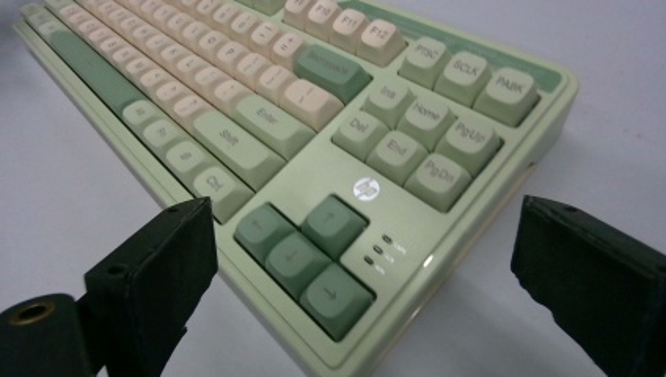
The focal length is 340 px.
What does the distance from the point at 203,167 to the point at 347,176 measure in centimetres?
6.3

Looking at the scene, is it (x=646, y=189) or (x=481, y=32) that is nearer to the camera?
(x=646, y=189)

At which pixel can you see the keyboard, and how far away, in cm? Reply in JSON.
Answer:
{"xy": [259, 118], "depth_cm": 15.4}

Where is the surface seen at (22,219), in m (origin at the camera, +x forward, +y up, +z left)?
(0.184, -0.016, 0.168)

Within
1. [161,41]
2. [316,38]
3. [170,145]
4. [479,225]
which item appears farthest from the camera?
[161,41]

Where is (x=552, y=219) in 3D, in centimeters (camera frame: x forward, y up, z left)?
(7.8, -0.7, -5.1)

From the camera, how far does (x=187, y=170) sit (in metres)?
0.146

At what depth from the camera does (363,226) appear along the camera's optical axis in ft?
0.407

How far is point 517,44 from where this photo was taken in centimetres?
19.6

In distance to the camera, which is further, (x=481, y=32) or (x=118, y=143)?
(x=481, y=32)

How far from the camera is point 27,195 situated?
19.4cm

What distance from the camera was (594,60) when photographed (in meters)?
0.181

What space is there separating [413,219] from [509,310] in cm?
4.9

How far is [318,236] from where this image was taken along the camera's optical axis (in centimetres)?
12.1

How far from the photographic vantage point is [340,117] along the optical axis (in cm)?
15.2

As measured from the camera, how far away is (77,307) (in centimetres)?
6.1

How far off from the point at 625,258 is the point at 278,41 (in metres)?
0.166

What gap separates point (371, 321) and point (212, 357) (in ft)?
0.218
